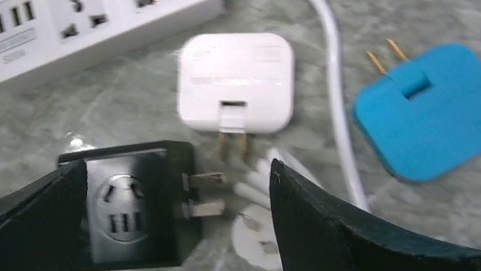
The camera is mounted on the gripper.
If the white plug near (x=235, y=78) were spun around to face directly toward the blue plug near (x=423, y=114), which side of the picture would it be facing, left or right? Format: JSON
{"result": "right"}

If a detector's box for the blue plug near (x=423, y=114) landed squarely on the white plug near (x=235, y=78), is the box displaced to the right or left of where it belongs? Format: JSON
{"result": "left"}

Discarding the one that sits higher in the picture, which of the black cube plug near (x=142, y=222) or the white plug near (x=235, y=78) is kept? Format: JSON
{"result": "the black cube plug"}

